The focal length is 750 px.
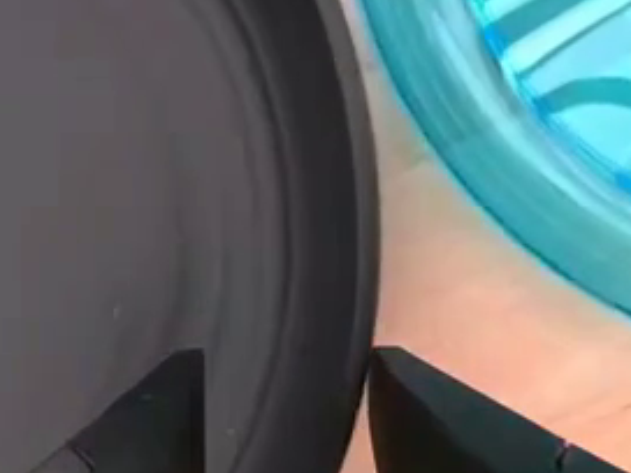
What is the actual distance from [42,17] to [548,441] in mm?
117

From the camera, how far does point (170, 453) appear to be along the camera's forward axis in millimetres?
74

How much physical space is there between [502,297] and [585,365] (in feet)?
0.059

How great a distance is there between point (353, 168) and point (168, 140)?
0.036m

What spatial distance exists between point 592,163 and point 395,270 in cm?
3.7

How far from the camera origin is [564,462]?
0.236ft

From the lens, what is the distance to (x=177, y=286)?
0.460 feet

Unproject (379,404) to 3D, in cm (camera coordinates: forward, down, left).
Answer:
(9.8, 2.2, -0.8)

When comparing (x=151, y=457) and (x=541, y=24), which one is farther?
(x=541, y=24)

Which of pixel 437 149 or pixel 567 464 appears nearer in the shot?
pixel 567 464

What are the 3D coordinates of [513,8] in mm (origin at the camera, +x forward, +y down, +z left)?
(134, -39, -33)

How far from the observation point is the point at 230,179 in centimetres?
14.1

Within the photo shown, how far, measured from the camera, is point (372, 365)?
0.102 m

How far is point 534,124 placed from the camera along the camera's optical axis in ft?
0.438

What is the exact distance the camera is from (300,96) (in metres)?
0.137

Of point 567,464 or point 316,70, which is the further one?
point 316,70

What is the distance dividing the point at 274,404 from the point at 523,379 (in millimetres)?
44

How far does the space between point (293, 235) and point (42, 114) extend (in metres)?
0.054

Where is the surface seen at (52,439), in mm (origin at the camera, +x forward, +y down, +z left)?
(139, 39, 51)

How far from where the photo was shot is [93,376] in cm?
13.9

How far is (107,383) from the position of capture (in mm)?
139
